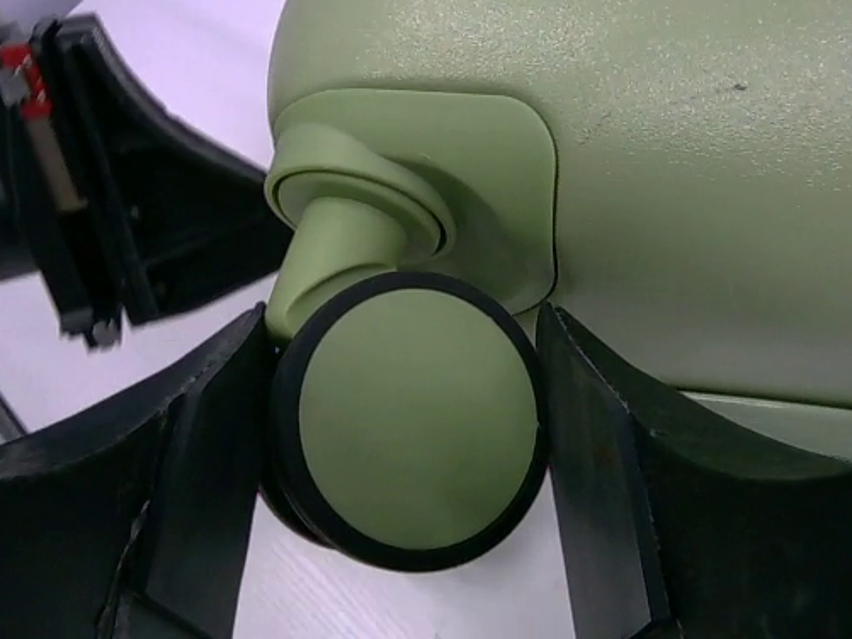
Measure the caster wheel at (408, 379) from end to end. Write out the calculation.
True size ≈ 5.1 cm
Edges: (408, 274), (408, 570)
Apparent size = 570 - 274 = 296 px
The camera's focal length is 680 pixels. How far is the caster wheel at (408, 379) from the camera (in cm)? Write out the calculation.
Distance = focal length * true size / apparent size = 680 * 5.1 / 296 = 11.7 cm
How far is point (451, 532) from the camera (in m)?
0.116
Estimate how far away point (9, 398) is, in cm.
40.8
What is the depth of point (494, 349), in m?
0.124
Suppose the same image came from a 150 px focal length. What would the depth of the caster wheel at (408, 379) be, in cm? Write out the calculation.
Distance = focal length * true size / apparent size = 150 * 5.1 / 296 = 2.6 cm
